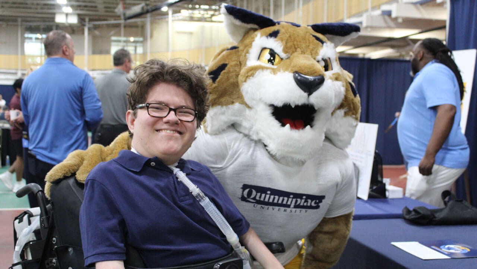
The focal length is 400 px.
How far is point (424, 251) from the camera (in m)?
1.52
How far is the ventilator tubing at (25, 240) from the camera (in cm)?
132.8
